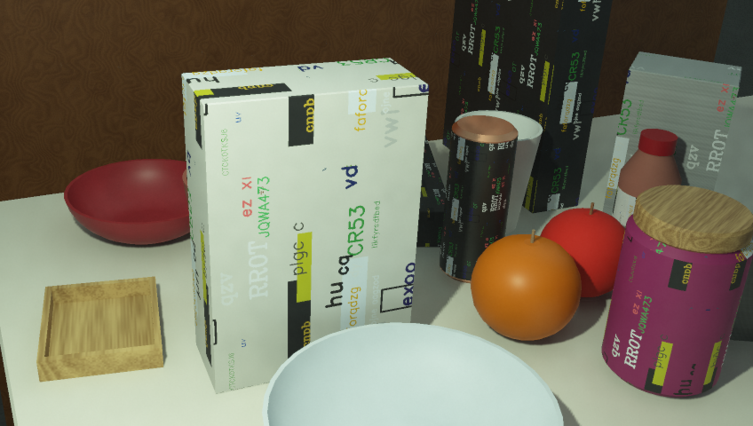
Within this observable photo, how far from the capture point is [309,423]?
1.787ft

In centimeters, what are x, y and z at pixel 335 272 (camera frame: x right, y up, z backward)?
(-2.8, -4.0, -58.1)

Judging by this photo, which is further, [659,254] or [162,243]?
[162,243]

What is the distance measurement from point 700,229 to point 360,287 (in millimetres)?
225

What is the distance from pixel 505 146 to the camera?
0.677m

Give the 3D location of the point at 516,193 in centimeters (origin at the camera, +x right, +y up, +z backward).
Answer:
(12.8, 1.8, -79.3)

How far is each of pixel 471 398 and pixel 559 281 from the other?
4.35 inches

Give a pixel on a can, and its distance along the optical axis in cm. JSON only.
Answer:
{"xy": [476, 191], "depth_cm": 69.0}

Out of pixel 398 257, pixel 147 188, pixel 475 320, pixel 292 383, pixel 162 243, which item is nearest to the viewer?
pixel 292 383

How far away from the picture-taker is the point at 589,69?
0.809 m

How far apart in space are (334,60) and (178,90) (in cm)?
21.9

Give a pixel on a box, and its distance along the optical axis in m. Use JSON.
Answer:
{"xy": [299, 207], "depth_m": 0.548}

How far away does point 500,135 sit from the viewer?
0.675 m

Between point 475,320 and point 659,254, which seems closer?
point 659,254

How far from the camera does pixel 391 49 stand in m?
1.224

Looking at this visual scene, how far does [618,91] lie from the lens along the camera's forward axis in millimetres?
1451

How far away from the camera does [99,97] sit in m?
1.071

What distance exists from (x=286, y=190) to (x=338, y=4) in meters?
0.675

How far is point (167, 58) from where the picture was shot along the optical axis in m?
1.088
